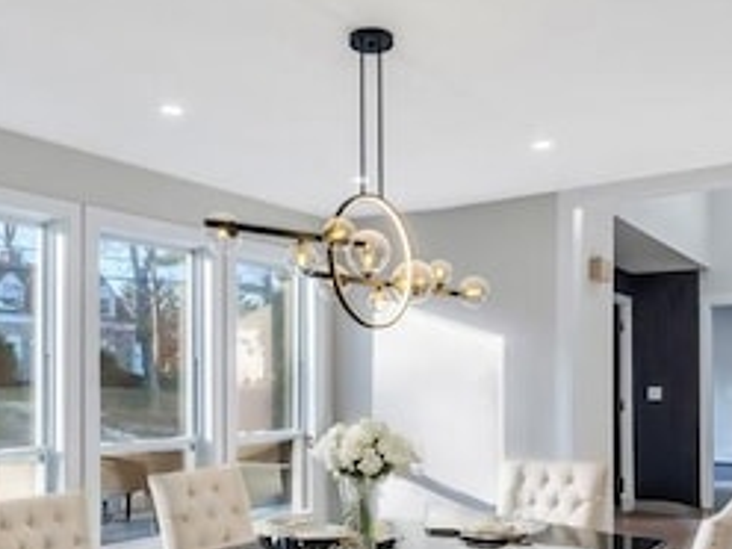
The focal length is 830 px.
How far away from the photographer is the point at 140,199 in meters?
4.80

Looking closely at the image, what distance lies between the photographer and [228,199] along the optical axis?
5403 millimetres

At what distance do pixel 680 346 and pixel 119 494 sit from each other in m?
6.28

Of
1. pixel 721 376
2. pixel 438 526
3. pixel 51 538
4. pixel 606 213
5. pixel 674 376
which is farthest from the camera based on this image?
pixel 721 376

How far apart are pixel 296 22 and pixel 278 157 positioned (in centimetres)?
174

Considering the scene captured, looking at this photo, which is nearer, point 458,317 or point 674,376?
point 458,317

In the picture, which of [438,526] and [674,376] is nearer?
[438,526]

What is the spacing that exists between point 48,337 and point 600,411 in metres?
3.41

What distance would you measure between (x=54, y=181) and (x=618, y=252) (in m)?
5.42

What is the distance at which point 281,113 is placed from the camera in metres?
3.92

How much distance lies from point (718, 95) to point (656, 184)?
1.50 meters

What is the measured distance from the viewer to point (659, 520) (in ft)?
24.6

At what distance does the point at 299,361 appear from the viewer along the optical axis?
6.09 meters

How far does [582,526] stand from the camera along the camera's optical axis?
362cm

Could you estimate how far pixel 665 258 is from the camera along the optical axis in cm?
833

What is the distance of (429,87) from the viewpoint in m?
3.61

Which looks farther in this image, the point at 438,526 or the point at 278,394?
the point at 278,394

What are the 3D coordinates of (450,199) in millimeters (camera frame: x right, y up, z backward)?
(562, 473, -5660)

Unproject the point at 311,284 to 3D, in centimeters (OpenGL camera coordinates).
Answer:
(-40, -10, -612)

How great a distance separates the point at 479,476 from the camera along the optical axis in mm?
5509

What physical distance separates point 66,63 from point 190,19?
2.25 feet

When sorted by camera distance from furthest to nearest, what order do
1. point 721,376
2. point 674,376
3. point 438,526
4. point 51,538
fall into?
1. point 721,376
2. point 674,376
3. point 438,526
4. point 51,538

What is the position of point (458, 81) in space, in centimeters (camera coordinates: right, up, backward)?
(38, 77, -354)
